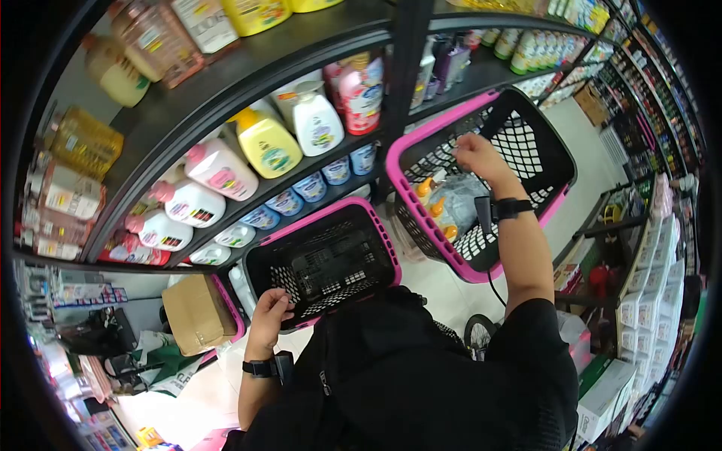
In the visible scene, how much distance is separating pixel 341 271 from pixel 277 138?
942mm

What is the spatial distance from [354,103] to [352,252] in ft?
3.052

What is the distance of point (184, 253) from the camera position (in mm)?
545

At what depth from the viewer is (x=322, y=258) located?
48.83 inches

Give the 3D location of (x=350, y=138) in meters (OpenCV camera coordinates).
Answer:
(-0.031, -0.218, 0.583)

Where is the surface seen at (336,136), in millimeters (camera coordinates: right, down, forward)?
(-63, -207, 540)

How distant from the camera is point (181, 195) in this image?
1.286 ft

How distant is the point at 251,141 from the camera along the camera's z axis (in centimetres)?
39.5

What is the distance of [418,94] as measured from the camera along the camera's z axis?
54.3 cm

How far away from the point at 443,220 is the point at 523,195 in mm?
557

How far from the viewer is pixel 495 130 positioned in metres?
0.687

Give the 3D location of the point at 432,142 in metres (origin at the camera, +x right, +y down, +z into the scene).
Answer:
(0.193, -0.219, 0.594)

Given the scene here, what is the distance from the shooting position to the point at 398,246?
1.286 meters

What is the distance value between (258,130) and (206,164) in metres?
0.121

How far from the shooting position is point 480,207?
1.262 feet

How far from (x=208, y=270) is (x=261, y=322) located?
0.648 m

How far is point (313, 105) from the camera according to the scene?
411 mm

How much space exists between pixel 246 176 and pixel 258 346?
38.2 centimetres
